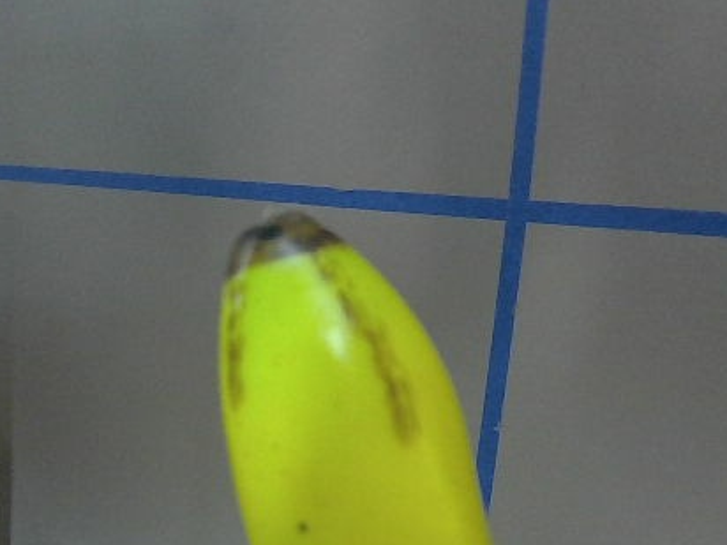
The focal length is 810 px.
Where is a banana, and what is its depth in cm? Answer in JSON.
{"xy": [343, 415], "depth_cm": 11.1}
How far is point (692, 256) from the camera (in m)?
0.346
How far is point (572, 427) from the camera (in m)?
0.379
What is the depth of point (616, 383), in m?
0.367
